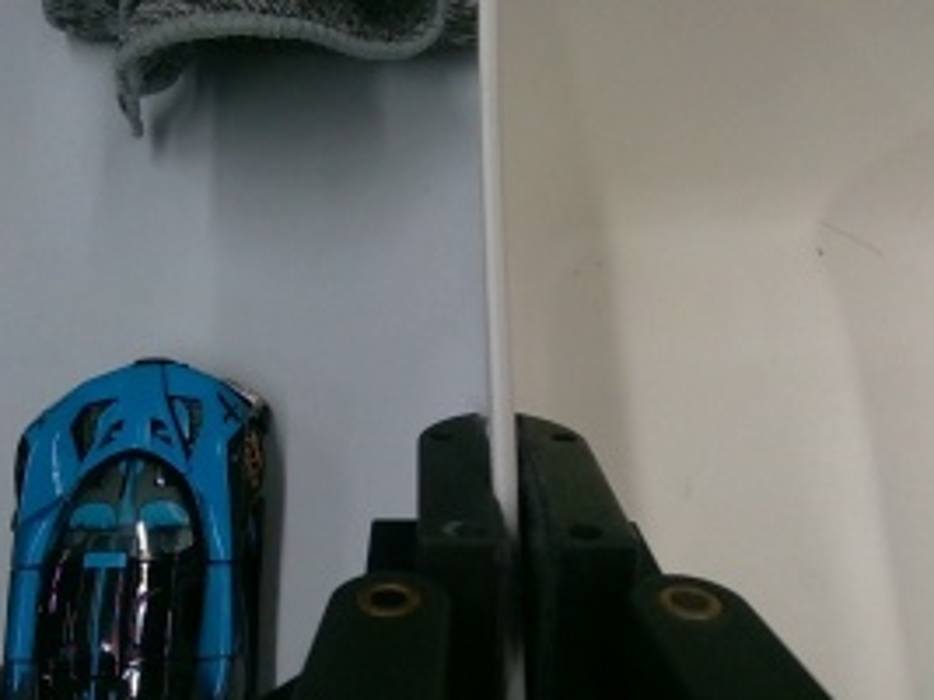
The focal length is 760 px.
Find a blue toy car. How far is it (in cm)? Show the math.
Pixel: (138, 474)
Edge pixels: (12, 590), (251, 618)
Size in the image = sqrt((251 - 12)^2 + (618 - 590)^2) = 241 px
Real size ≈ 6.5 cm
Distance = focal length * real size / size in the image = 760 * 6.5 / 241 = 20.5 cm
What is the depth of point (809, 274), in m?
0.24
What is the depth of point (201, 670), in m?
0.20
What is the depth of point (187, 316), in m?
0.25
